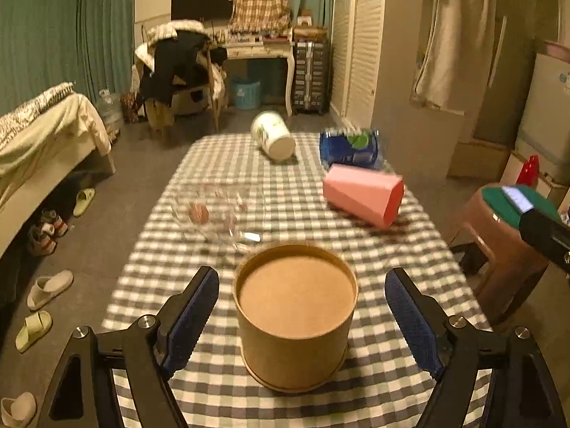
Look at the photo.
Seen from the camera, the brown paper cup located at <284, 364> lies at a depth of 129 millimetres.
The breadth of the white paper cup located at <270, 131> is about 59 millimetres.
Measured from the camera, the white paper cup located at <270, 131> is 438 millimetres away.
